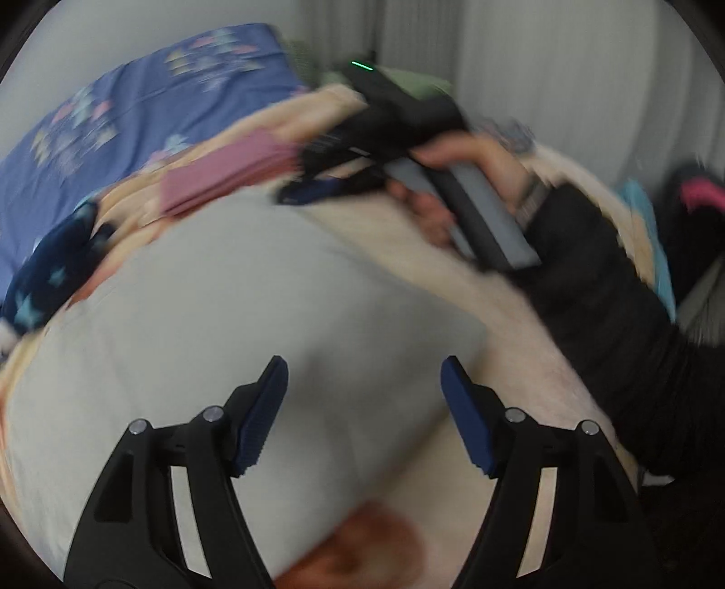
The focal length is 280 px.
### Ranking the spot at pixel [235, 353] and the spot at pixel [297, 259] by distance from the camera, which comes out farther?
the spot at pixel [297, 259]

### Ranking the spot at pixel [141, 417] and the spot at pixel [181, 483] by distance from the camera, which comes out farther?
the spot at pixel [141, 417]

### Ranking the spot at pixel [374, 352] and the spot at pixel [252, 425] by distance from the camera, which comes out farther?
the spot at pixel [374, 352]

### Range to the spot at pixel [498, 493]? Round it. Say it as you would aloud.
four centimetres

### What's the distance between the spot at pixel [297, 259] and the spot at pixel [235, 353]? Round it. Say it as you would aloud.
eight centimetres

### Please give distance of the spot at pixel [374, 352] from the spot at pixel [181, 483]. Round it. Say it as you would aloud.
fourteen centimetres

